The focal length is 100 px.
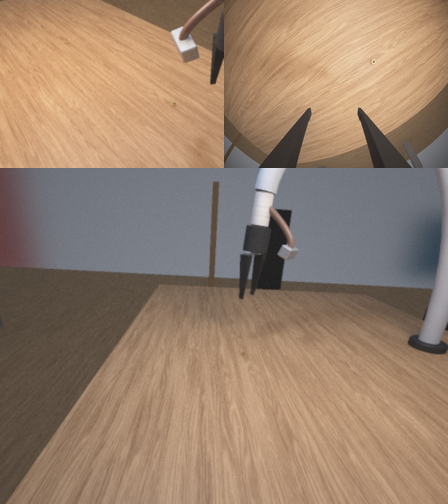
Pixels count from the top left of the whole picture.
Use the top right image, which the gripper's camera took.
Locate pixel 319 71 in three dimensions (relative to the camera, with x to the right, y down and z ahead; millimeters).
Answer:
(-36, -28, 223)

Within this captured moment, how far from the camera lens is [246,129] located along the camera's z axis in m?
0.308

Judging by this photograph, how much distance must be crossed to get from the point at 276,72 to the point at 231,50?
0.663ft

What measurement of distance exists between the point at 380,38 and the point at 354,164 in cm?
258.0

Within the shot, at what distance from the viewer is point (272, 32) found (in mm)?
179

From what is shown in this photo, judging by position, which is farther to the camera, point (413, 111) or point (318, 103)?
point (413, 111)

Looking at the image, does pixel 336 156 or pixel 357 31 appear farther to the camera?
pixel 336 156

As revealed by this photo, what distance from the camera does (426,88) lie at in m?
0.259

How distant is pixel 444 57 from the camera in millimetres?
214

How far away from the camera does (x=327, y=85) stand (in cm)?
23.7

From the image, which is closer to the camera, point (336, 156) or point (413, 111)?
point (413, 111)

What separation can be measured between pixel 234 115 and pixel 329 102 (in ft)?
1.569

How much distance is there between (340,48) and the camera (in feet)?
0.672

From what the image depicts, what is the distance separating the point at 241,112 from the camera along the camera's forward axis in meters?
0.267

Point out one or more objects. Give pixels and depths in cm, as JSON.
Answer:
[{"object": "nut", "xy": [371, 61], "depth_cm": 21.3}]

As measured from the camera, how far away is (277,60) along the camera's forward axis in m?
0.206

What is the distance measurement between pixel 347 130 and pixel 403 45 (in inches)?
12.09

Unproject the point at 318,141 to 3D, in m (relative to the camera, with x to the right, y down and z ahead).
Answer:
(-0.066, 0.215, 0.325)
